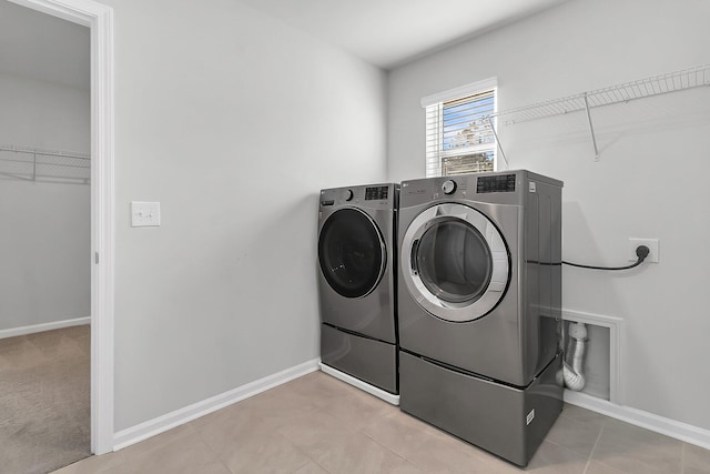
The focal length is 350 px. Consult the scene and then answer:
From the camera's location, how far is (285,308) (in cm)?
228

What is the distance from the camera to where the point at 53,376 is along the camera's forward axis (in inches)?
91.5

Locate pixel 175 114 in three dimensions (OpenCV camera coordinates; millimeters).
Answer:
(-911, -621, 1786)

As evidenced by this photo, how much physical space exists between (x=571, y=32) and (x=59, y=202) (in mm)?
4413

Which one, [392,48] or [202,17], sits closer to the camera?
[202,17]

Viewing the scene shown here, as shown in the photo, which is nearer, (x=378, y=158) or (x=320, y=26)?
(x=320, y=26)

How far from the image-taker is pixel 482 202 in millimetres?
1525

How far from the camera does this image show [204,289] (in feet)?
6.24

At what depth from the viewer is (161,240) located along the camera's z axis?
68.7 inches

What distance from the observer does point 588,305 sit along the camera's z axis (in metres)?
1.97

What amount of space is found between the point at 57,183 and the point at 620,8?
4.58 meters

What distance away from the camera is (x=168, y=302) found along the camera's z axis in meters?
1.78

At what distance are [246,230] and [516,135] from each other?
1782 mm

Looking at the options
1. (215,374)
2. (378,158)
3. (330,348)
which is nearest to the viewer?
(215,374)

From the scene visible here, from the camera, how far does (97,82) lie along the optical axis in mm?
1552

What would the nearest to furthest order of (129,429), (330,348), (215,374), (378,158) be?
1. (129,429)
2. (215,374)
3. (330,348)
4. (378,158)

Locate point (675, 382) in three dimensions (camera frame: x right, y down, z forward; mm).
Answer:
(1560, 708, 1711)

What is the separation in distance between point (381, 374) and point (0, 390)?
232 centimetres

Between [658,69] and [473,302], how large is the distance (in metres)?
1.49

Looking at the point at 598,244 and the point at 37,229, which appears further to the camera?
the point at 37,229

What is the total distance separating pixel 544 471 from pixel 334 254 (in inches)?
60.5

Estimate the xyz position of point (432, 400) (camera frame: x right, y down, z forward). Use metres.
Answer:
(0.39, 0.82, 1.76)

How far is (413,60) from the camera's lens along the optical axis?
109 inches
